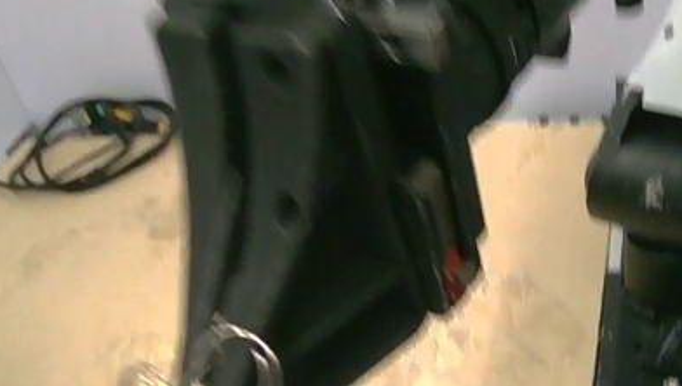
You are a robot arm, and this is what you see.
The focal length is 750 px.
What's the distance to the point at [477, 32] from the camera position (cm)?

approximately 20.4 centimetres

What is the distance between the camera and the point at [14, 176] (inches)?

approximately 34.6 inches

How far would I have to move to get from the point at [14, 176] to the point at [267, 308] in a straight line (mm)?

approximately 784 millimetres

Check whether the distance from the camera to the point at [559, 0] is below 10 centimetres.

no

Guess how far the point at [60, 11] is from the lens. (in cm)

approximately 89.7 centimetres

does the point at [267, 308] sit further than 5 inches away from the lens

yes

